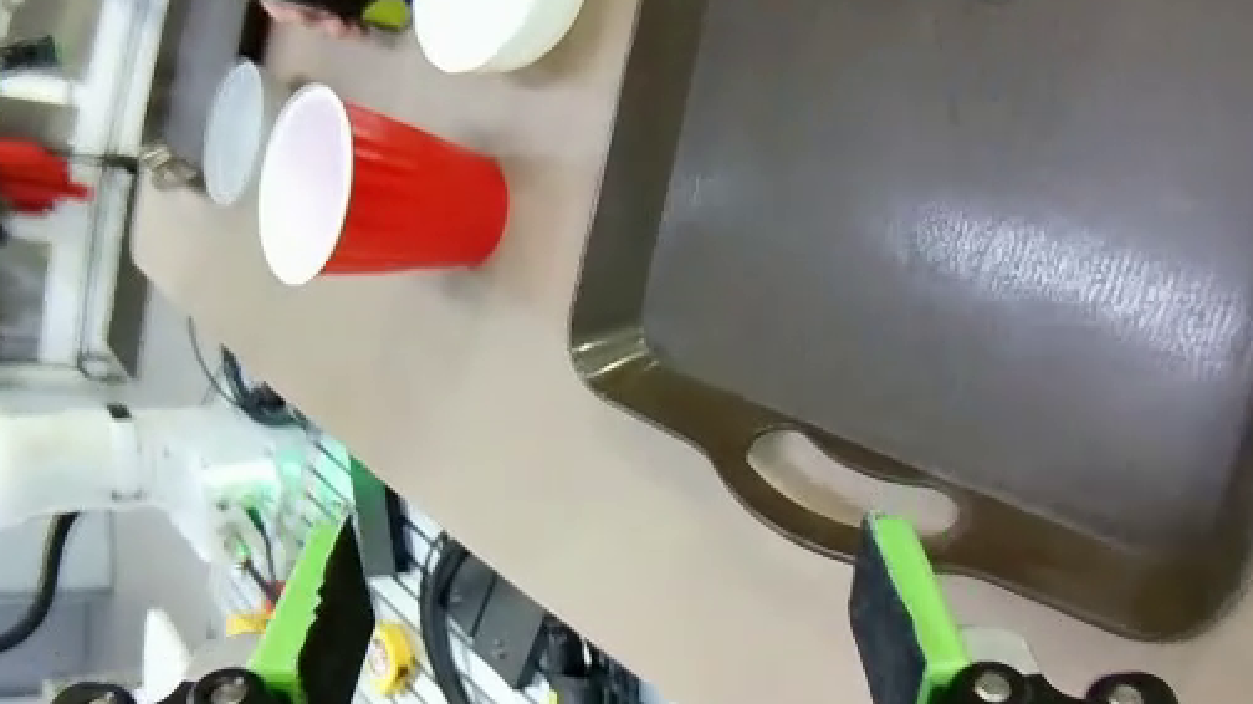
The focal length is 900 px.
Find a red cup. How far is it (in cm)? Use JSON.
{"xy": [366, 192], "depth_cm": 40.9}
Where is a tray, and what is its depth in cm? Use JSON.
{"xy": [973, 180], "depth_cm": 29.2}
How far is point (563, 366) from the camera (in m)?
0.441
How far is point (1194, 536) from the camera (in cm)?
22.6
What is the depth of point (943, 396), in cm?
29.6
